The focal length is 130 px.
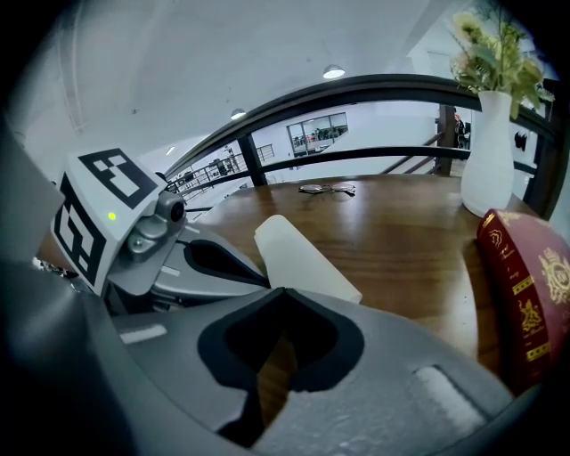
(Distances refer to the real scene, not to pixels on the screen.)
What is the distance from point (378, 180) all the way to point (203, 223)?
0.505m

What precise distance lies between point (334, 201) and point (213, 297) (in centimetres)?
25.3

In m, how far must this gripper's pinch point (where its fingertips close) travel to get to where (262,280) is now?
0.029

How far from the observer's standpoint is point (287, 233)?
0.556 ft

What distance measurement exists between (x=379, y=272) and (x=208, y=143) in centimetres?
77.5

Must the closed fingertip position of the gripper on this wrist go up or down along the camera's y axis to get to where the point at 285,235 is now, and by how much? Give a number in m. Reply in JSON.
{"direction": "up", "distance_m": 0.039}

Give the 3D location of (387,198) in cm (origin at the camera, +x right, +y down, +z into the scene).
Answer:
(19.7, -5.0, 22.2)

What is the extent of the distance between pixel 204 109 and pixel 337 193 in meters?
5.242

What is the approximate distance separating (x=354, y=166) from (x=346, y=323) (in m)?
1.955

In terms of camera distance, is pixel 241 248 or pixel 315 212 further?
pixel 315 212

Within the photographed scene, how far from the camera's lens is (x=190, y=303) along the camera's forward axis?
0.264 ft

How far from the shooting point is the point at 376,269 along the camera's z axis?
12.5 centimetres

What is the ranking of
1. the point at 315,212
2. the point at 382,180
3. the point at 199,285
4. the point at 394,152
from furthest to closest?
the point at 394,152, the point at 382,180, the point at 315,212, the point at 199,285

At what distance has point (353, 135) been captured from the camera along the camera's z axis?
4.669ft

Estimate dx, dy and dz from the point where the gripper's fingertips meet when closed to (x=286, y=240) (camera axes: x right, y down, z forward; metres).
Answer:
(0.007, -0.033, 0.061)

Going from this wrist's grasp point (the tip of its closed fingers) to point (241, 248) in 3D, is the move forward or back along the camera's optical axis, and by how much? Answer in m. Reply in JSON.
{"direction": "forward", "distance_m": 0.113}

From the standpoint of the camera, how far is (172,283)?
0.070 meters

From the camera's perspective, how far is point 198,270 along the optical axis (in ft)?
0.302

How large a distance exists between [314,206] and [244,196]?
0.950 ft

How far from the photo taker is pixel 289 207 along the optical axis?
292 millimetres

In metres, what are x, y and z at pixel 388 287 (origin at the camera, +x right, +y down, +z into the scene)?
(0.100, 0.062, 0.105)

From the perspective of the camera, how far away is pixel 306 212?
0.257 m

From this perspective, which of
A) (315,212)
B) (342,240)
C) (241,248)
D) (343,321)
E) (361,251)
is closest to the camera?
(343,321)

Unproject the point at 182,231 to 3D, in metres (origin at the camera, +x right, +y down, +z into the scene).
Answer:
(-0.102, 0.007, 0.113)

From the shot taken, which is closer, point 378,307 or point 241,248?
point 378,307

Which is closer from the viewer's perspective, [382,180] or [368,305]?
[368,305]

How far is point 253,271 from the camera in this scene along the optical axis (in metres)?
0.133
